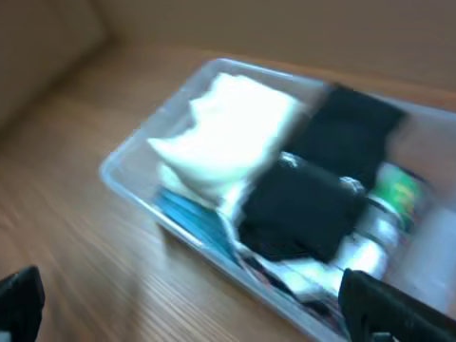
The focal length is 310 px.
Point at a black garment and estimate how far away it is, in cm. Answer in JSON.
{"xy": [339, 142], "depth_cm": 33.1}
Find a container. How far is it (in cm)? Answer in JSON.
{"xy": [449, 147], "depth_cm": 33.7}
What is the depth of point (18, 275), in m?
0.082
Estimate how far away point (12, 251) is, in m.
0.553
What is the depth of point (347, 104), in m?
0.348
